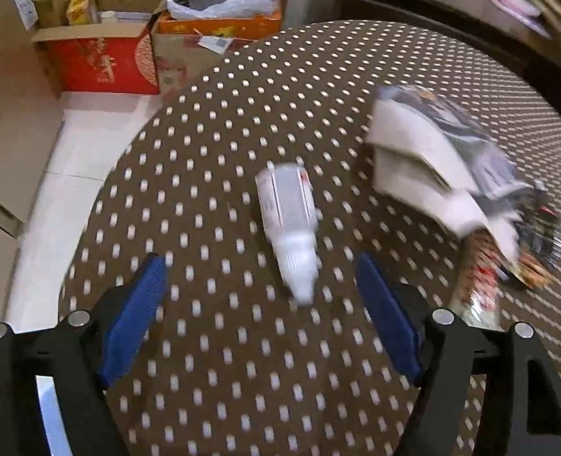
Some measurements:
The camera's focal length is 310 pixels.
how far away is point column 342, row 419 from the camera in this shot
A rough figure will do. 12 cm
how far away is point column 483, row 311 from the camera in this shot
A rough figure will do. 14 cm
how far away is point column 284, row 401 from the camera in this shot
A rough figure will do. 12 cm
